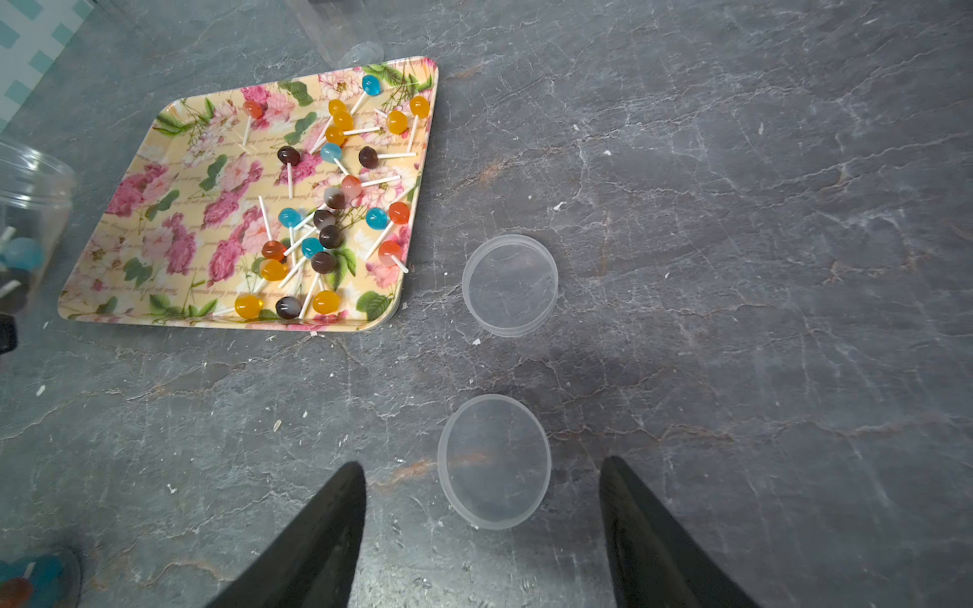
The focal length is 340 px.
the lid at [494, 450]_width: 0.056 m.
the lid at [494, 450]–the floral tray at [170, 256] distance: 0.298 m.
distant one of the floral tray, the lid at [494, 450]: The floral tray.
